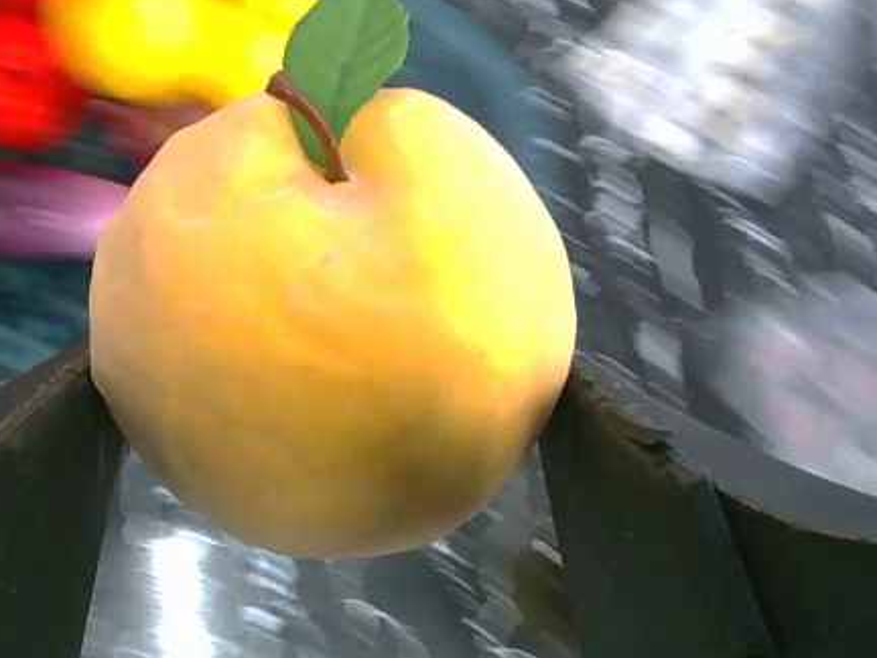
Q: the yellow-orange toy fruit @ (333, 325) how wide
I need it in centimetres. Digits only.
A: 7.0
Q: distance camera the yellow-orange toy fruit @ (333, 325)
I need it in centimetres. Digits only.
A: 9.7
